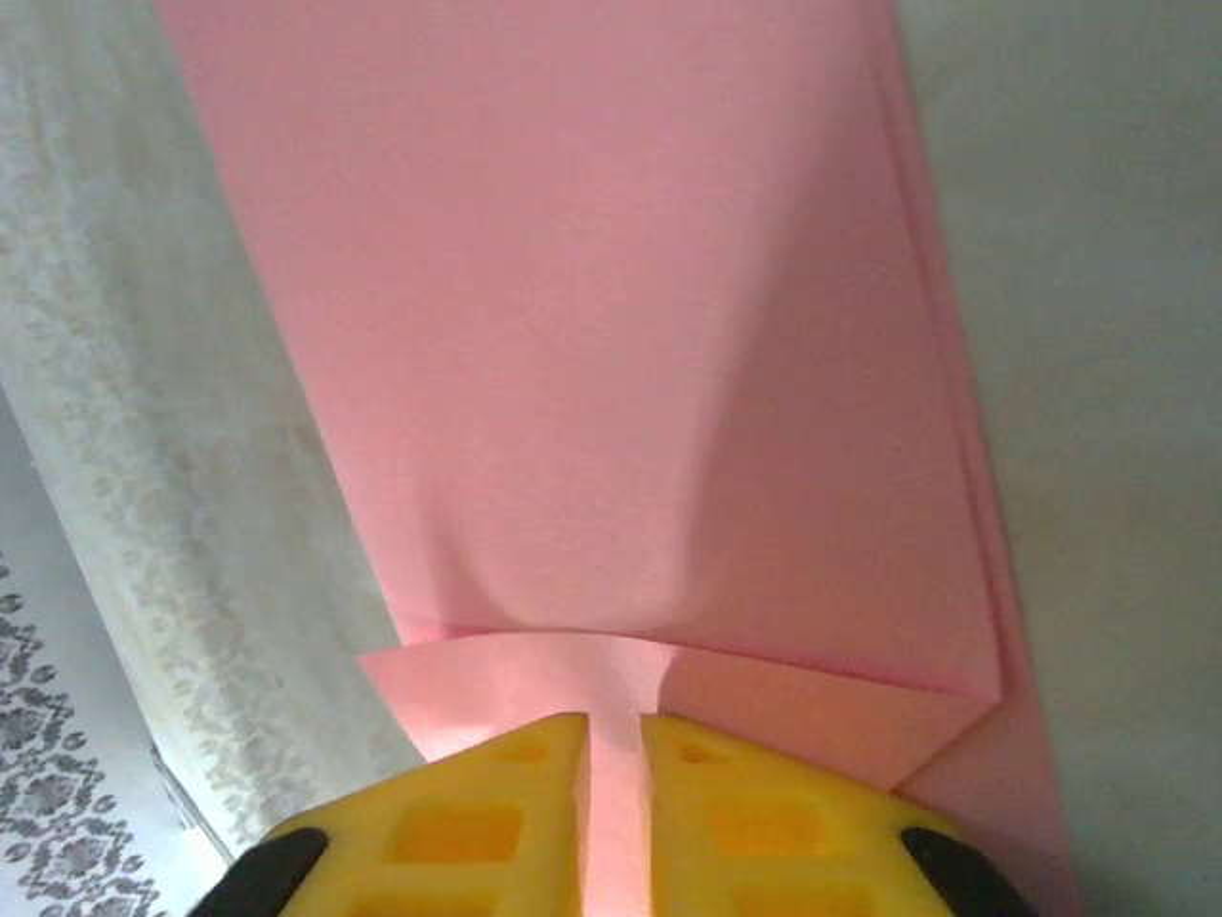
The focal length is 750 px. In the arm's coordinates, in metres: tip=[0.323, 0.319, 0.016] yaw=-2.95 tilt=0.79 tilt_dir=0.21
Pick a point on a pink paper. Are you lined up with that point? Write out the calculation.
Pink paper: pixel (600, 262)
Going straight down, the gripper lands at: (633, 737)
Gap right in the image ~ -0.006 m
Gap up in the image ~ 0.058 m
Image right, in the arm's axes = (cos(yaw), sin(yaw)) = (cos(-2.95), sin(-2.95)) = (-0.982, -0.190)
Image up, in the arm's axes = (-sin(yaw), cos(yaw)) = (0.190, -0.982)
Move = gap right * image right + gap up * image up = -0.006 * (-0.982, -0.190) + 0.058 * (0.190, -0.982) = (0.017, -0.056) m
New position = tip + move = (0.323, 0.319) + (0.017, -0.056) = (0.340, 0.263) m
Distance to move = sqrt(0.017**2 + (-0.056)**2) = 0.059 m
Lined up (within 0.02 m)? 0.059 >= 0.02, so no
